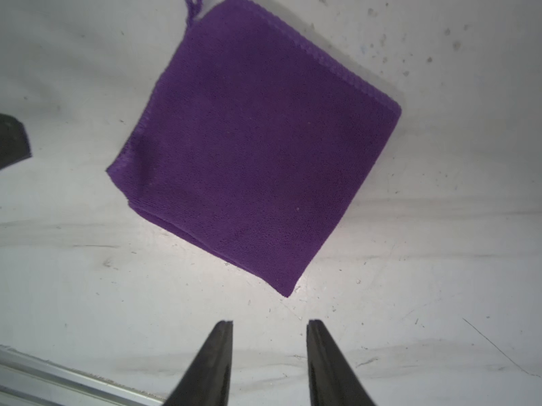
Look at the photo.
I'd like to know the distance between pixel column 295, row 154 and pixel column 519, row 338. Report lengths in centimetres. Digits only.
24.1

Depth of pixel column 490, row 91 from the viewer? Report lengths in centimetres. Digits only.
15.8

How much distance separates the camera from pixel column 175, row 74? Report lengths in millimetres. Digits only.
155

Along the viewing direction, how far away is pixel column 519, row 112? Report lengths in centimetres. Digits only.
16.0

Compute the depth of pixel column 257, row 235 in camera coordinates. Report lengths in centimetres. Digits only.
17.5

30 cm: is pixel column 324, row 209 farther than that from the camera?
No.

